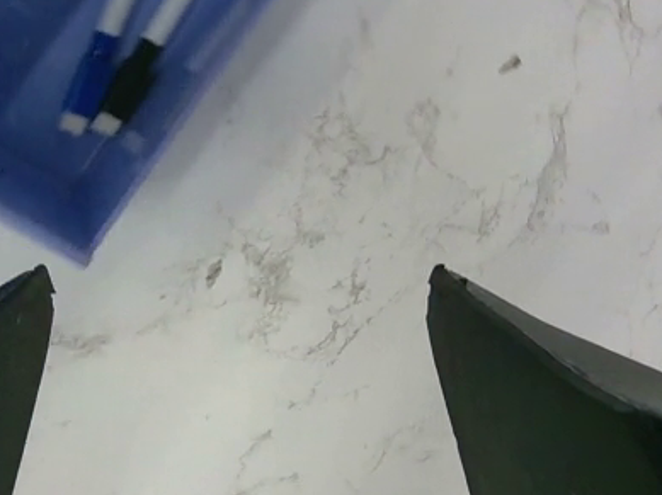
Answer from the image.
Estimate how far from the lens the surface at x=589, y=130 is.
36.1 centimeters
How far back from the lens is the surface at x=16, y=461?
12.4 centimeters
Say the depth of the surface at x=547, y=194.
36.3 centimeters
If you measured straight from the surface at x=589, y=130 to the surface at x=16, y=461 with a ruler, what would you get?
32.3 centimeters
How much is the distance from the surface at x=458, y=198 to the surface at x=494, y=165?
2.5 centimeters
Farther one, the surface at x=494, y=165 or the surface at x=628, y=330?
the surface at x=628, y=330
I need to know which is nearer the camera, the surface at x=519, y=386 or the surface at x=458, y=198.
the surface at x=519, y=386
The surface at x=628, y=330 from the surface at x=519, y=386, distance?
34.3 centimeters
